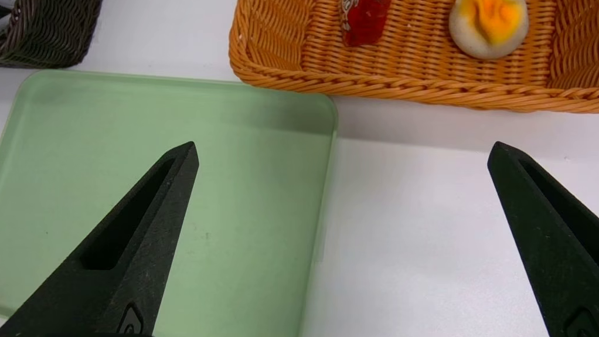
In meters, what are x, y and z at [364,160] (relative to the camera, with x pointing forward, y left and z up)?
(0.349, -0.060, 0.007)

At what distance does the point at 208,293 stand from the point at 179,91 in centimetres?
21.3

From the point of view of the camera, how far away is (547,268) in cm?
8.5

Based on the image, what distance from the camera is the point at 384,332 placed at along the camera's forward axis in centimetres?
30.7

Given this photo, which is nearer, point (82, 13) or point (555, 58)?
point (555, 58)

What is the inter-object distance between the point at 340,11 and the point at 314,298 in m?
0.274

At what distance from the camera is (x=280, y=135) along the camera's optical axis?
1.221 ft

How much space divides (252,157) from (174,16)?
0.206 meters

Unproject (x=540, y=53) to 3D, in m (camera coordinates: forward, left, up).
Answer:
(0.322, -0.208, 0.099)

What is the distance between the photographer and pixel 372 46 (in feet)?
1.184

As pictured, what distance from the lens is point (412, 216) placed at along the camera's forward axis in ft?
1.070

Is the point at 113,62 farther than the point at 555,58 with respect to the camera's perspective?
Yes

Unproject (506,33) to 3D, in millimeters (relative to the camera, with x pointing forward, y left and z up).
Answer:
(303, -168, 110)

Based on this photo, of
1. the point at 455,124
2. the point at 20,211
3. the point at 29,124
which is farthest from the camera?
the point at 29,124

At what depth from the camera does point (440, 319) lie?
300 millimetres

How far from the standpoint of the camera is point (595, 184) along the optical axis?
0.986 feet

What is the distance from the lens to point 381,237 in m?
0.328

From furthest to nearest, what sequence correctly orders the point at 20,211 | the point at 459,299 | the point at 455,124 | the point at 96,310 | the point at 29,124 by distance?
the point at 29,124
the point at 20,211
the point at 455,124
the point at 459,299
the point at 96,310

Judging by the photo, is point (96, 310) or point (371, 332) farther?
point (371, 332)

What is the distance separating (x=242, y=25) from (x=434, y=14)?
0.180 meters

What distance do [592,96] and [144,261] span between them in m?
0.274

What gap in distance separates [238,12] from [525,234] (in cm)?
28.3

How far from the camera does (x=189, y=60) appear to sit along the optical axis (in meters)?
0.422
